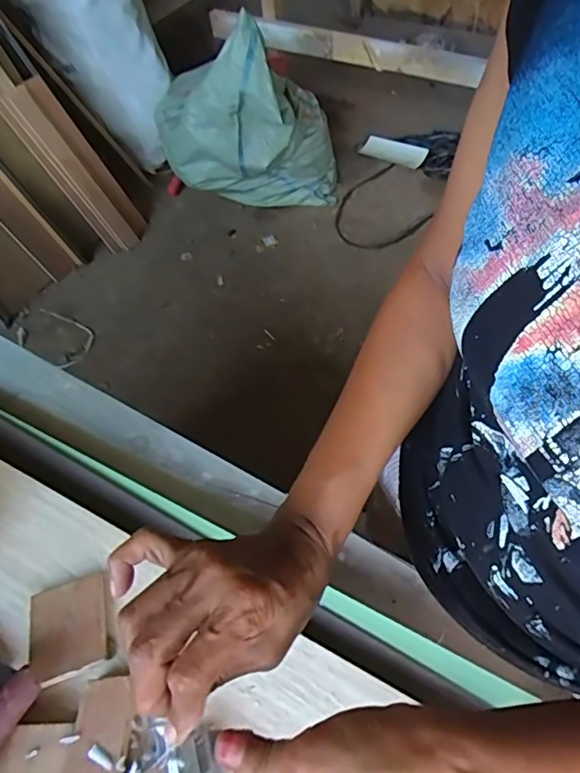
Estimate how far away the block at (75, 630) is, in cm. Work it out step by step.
Opposite edges: (103, 571), (42, 687)
Physical span: about 9.9 cm
Apparent span = sqrt((103 - 42)^2 + (687 - 571)^2) = 131 px
Focal length: about 520 px
Distance from the camera = focal length * physical span / apparent span = 520 * 9.9 / 131 = 39.3 cm
